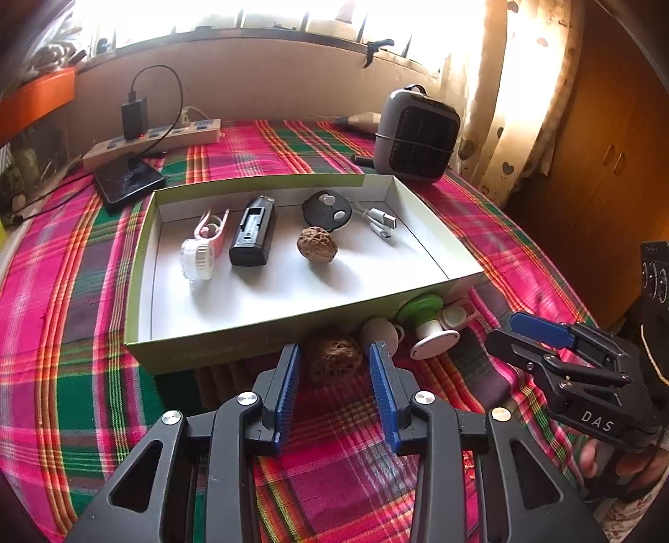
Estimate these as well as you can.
**Question:** Check if the white cap at column 197, row 261 is closer to camera than the black disc at column 326, row 207. (yes/no)
**Answer:** yes

**Question:** 40 cm — is the point at column 252, row 237 closer than that to the camera? (yes/no)
**Answer:** yes

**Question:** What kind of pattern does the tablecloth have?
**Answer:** A multicoloured plaid

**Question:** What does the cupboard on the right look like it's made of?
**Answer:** It looks like it's made of brown wood.

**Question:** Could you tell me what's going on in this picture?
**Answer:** Black robotic grippers with blue pads reach toward a table by a window, where a shallow white-lined box holds several small items on a bright plaid cloth.

**Question:** Is the camera more than 10 cm away from the phone at column 128, row 182? (yes/no)
**Answer:** yes

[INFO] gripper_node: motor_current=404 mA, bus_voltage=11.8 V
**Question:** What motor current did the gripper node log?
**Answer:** The gripper node logged a motor current of 404 mA.

